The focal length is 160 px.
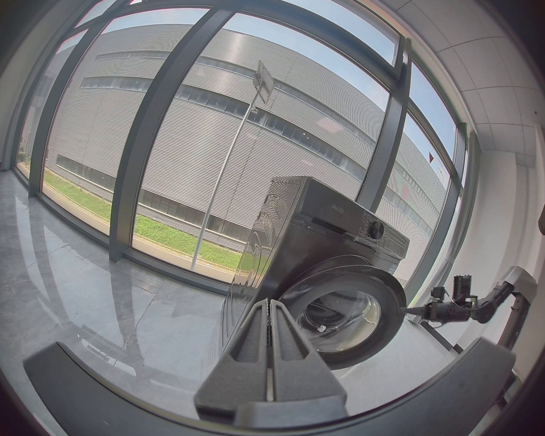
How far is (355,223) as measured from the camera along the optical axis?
42.3 cm

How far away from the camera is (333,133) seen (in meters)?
0.930

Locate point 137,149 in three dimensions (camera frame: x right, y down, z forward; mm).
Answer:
(-736, -383, 626)

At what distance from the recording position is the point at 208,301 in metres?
0.849

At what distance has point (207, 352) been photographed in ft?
1.761

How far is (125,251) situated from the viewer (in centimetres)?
78.8

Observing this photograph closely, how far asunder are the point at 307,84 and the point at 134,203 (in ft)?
4.499

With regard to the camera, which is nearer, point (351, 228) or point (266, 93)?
point (351, 228)

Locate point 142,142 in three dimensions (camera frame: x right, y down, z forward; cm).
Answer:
(-72.1, -43.2, 64.6)

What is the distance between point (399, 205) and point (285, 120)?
115.4 centimetres

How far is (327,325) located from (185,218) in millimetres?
964

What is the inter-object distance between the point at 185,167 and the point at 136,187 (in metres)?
0.350

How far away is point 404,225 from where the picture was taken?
3.891ft

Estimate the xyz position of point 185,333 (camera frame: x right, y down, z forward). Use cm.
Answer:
(-42.2, 56.7, 57.8)

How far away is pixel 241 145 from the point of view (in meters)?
0.853

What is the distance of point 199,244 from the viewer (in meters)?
0.929

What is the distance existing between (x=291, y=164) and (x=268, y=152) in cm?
16.0

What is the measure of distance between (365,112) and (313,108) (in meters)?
0.450

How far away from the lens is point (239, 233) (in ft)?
3.144

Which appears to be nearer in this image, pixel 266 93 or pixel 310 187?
pixel 310 187
